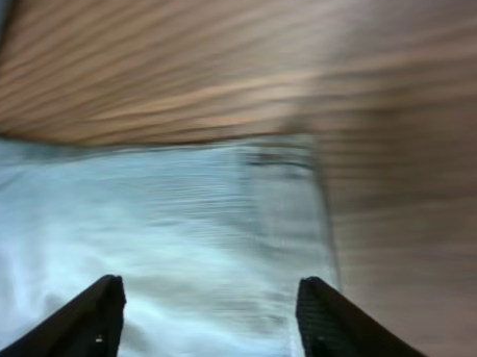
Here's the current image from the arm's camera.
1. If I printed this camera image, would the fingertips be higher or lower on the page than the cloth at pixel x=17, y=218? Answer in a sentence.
The fingertips are lower in the camera image.
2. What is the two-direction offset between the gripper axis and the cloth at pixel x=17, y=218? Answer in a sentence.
Go 16.6cm to the left and 8.6cm down.
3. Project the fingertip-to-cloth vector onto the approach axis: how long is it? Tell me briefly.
Estimated 17.2cm.
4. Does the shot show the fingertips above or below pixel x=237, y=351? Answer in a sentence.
The fingertips appear above pixel x=237, y=351 in the shot.
